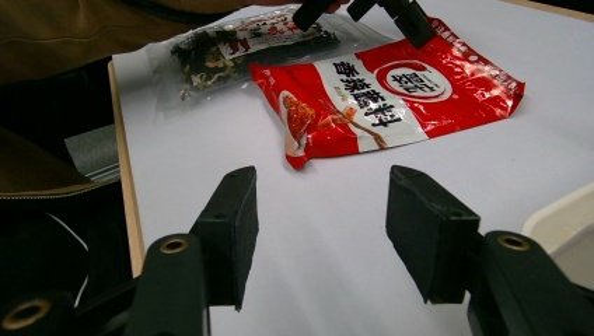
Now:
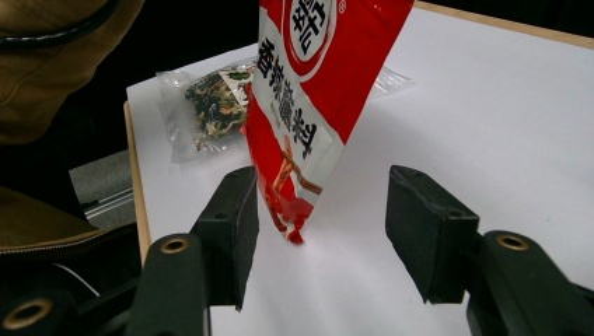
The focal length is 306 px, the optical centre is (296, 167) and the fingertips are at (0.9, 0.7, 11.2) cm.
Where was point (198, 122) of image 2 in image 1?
[183, 75]
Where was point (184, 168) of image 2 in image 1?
[168, 116]
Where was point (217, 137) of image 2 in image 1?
[202, 88]
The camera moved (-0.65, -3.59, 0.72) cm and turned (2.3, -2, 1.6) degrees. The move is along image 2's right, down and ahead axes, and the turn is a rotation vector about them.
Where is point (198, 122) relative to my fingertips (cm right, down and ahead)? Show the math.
Match in image 1: (183, 75)
Lens distortion: small
With the camera's turn undone = (183, 75) rotated by (-2.3, 2, -1.6) degrees = (194, 92)
Disparity in y = 92 - 122 = -30 px
Pixels from centre = 92 - 167 = -75 px
Depth = (focal length × move down - pixels from centre × move ahead) / disparity = (306 × (-3.59) - (-75) × 0.72) / (-30) = (-1098.54 - (-54)) / (-30) = -1044.54 / (-30) = 34.8 cm
Right of the camera = (x - centre x) × depth / focal length = (198 - 296) × 34.8 / 306 = -11.1 cm
Down from the camera = (y - centre y) × depth / focal length = (122 - 167) × 34.8 / 306 = -5.1 cm
Offset = (right, down, depth) - fingertips = (-11.1, -5.1, 34.8) - (0.9, 0.7, 11.2) = (-12.0, -5.8, 23.6) cm
Between the fingers? no
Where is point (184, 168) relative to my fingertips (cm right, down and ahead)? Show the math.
Match in image 1: (168, 116)
Lens distortion: small
With the camera's turn undone = (168, 116) rotated by (-2.3, 2, -1.6) degrees = (180, 133)
Disparity in y = 133 - 168 = -35 px
Pixels from centre = 133 - 167 = -34 px
Depth = (focal length × move down - pixels from centre × move ahead) / disparity = (306 × (-3.59) - (-34) × 0.72) / (-35) = (-1098.54 - (-24.48)) / (-35) = -1074.06 / (-35) = 30.7 cm
Right of the camera = (x - centre x) × depth / focal length = (184 - 296) × 30.7 / 306 = -11.2 cm
Down from the camera = (y - centre y) × depth / focal length = (168 - 167) × 30.7 / 306 = 0.1 cm
Offset = (right, down, depth) - fingertips = (-11.2, 0.1, 30.7) - (0.9, 0.7, 11.2) = (-12.1, -0.6, 19.5) cm
Between the fingers? no
